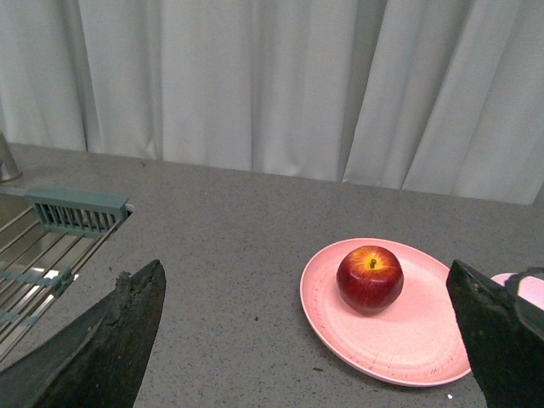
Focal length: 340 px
(1) How wide should I open the fingers to get around the apple in cm? Round it.
Solution: 8 cm
(2) distance from camera to the apple in cm? Round it.
Solution: 40 cm
(3) The apple at (369, 275) and the plate at (410, 346): distance in cm? Round it.
Solution: 10 cm
(4) What depth would a depth sensor at the camera report for the plate at (410, 346) in cm? Round it.
Solution: 40 cm
